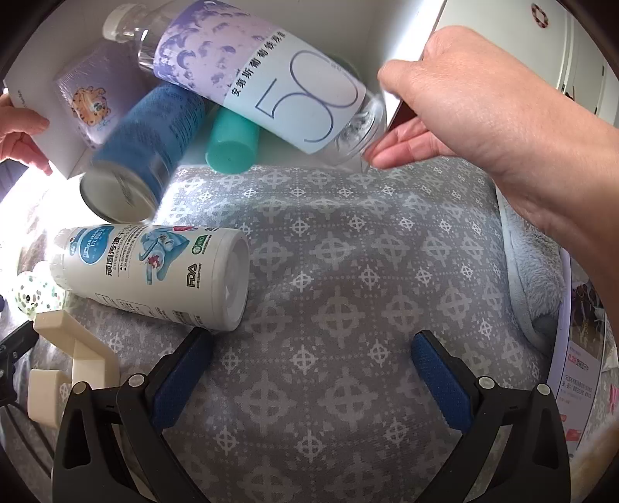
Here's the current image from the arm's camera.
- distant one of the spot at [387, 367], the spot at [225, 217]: spot at [225, 217]
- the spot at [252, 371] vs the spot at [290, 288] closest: spot at [252, 371]
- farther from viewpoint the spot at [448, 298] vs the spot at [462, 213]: spot at [462, 213]
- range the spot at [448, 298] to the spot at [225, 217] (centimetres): 16.1
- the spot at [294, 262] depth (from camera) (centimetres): 14.4
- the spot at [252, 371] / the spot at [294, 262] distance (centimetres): 6.8
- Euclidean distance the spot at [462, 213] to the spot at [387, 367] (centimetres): 14.7
